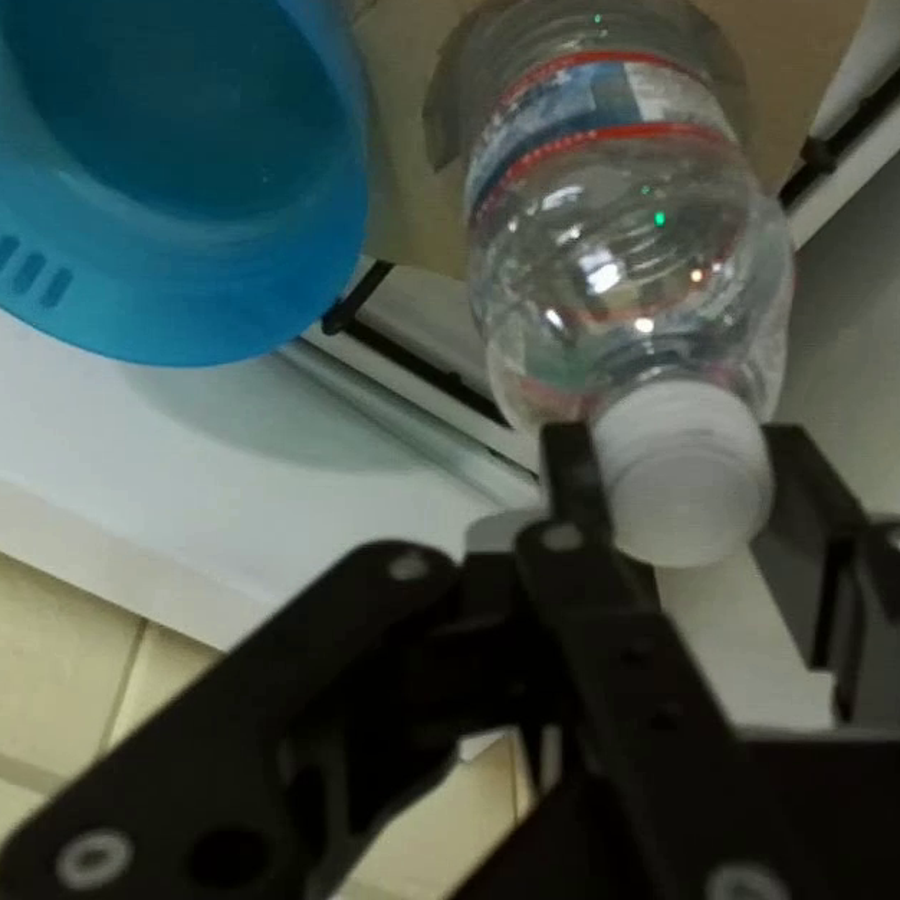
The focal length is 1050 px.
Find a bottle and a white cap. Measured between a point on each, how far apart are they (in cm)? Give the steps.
Bottle: at (633, 265), depth ≈ 18.4 cm
White cap: at (677, 437), depth ≈ 15.5 cm
Offset across the image ≈ 2.9 cm
Depth offset = 18.4 - 15.5 = 2.9 cm
Straight-line distance = √(offset across the image² + depth offset²) = √(2.9² + 2.9²) = 4.1 cm
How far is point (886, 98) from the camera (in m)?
0.382
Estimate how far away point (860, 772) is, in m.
0.092
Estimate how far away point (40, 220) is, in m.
0.279
